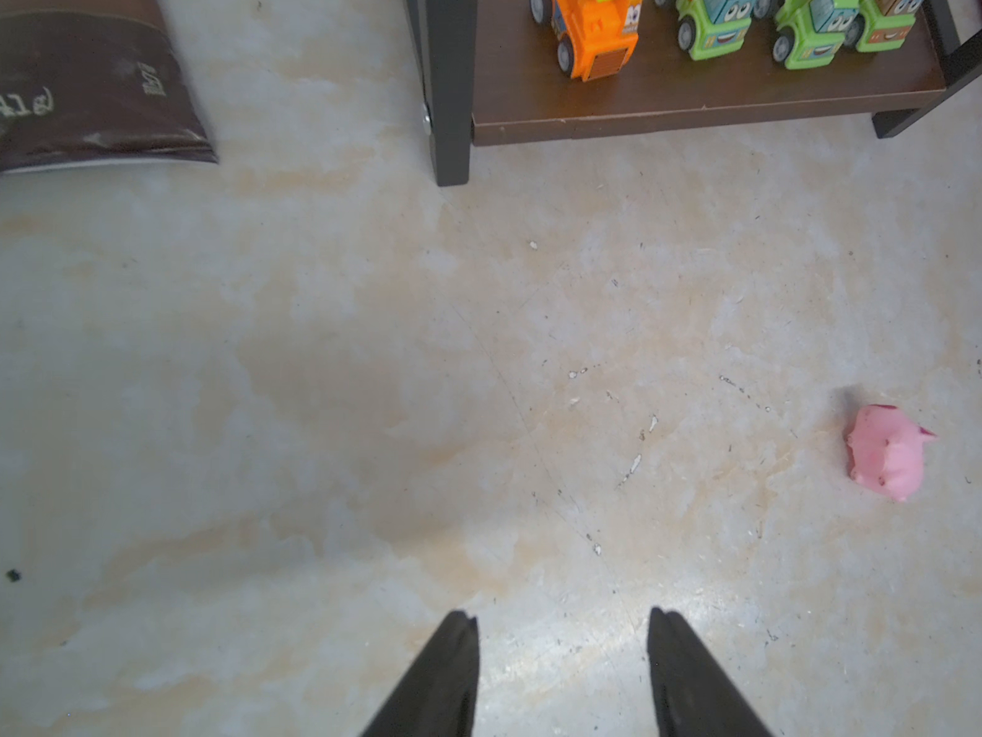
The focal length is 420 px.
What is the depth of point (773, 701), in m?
0.206
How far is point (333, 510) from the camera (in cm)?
17.0
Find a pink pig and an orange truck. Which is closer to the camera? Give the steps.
Pink pig: pixel (886, 438), depth ≈ 21.2 cm
Orange truck: pixel (593, 20), depth ≈ 15.4 cm
Comparison: 15.4 < 21.2
Answer: orange truck
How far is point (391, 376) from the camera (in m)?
0.182
